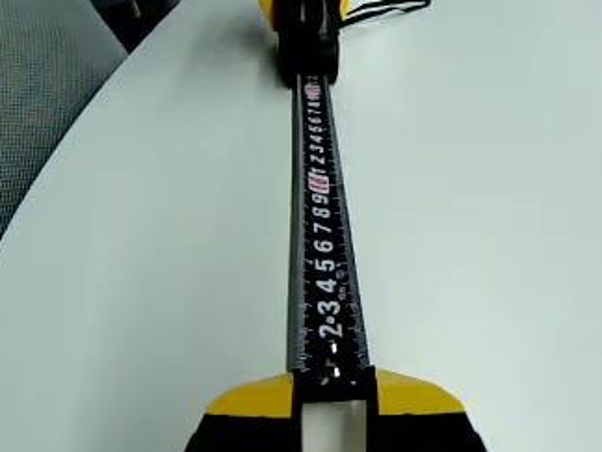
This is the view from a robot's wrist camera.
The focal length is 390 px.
The distance from the camera to the surface at (x=227, y=47) is 35.9 cm.
The distance between the camera and the surface at (x=162, y=257) comes out to 18.6 cm.
The image puts the surface at (x=67, y=149) at a depth of 27.1 cm.
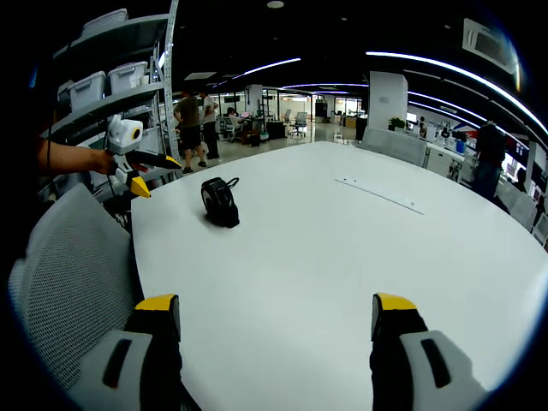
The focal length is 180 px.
The distance from the camera to the surface at (x=232, y=110) is 488.1 cm.
The distance between the camera and the surface at (x=177, y=279) comes out to 23.9 cm.
The image puts the surface at (x=373, y=253) at a depth of 27.8 cm.
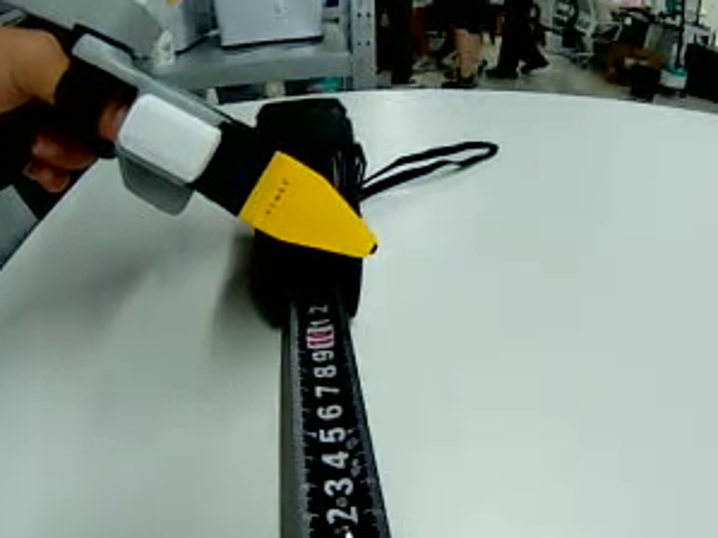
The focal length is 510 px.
The distance from the camera to the surface at (x=46, y=66) is 15.8 cm.
The distance between the camera and the surface at (x=310, y=207) comes out to 18.4 cm.
The image puts the surface at (x=407, y=287) at a depth of 24.3 cm.
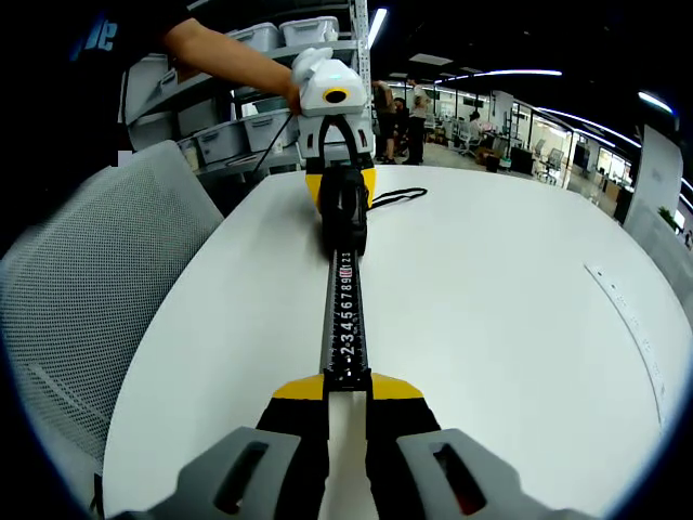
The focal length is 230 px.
The distance from the camera to the surface at (x=311, y=126) is 23.3 cm.
The distance between the camera and the surface at (x=445, y=129) comes out to 423.2 cm.
The image puts the surface at (x=311, y=189) at a depth of 25.1 cm.
